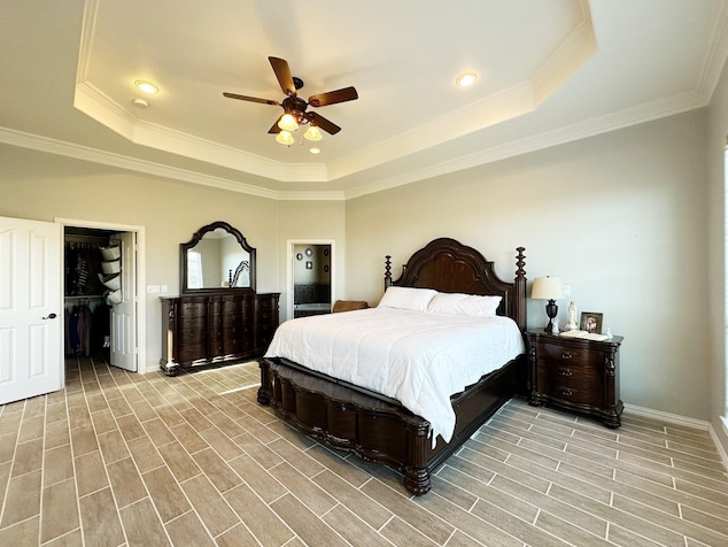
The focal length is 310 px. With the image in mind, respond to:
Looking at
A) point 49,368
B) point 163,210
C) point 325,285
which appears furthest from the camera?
point 325,285

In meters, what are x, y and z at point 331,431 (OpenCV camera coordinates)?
(-0.26, 1.24, 2.41)

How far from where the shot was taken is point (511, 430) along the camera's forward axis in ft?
9.19

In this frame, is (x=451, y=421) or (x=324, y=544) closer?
(x=324, y=544)

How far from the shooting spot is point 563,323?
3.51 meters

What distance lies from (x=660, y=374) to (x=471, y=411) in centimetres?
202

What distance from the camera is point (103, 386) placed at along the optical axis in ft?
12.8

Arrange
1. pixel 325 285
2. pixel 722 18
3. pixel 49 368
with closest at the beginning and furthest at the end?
pixel 722 18, pixel 49 368, pixel 325 285

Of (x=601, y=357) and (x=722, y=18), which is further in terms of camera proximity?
(x=601, y=357)

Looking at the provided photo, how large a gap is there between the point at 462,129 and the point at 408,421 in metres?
3.24

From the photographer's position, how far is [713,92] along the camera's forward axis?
258 cm

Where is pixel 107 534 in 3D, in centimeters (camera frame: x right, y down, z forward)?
(-141, 144, 168)

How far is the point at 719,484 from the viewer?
203cm

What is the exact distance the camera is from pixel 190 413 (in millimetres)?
3151

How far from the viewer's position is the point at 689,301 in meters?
2.82

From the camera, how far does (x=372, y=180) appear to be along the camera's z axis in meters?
5.30

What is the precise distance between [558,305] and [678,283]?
3.32 feet

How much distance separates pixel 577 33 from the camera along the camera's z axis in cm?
237

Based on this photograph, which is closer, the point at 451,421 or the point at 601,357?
the point at 451,421

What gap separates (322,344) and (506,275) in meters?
2.62

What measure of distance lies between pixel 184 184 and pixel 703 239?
251 inches

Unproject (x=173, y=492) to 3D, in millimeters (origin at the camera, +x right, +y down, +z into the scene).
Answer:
(-1248, 1436, 2007)

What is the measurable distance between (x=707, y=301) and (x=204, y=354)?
5.88 m
